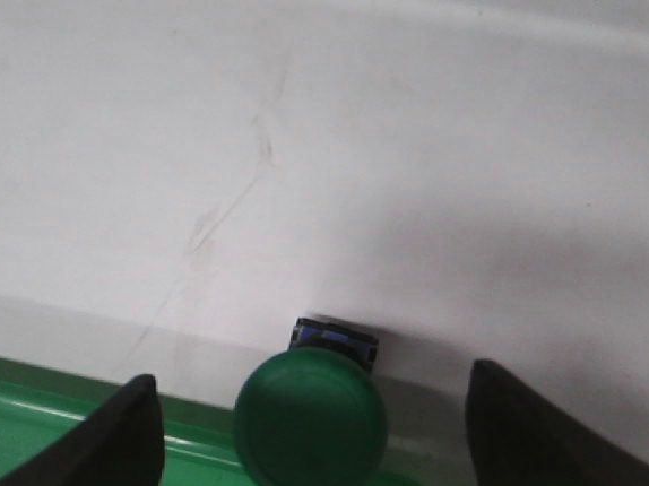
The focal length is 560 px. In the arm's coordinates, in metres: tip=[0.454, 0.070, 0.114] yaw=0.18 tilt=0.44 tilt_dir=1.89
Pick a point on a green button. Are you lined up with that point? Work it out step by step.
Green button: at (310, 426)
Spot straight below the gripper: (328, 392)
Error right in the image ≈ -0.005 m
Error up in the image ≈ -0.008 m
Image right, in the arm's axes = (cos(yaw), sin(yaw)) = (cos(0.18), sin(0.18)) = (0.984, 0.179)
Image up, in the arm's axes = (-sin(yaw), cos(yaw)) = (-0.179, 0.984)
Move = error right × image right + error up × image up = -0.005 × (0.984, 0.179) + (-0.008) × (-0.179, 0.984) = (-0.003, -0.009) m
New position = tip + move = (0.454, 0.070) + (-0.003, -0.009) = (0.451, 0.061) m
Length of the move = √((-0.003)² + (-0.009)²) = 0.009 m
Lined up (within 0.02 m)? 0.009 < 0.02, so yes
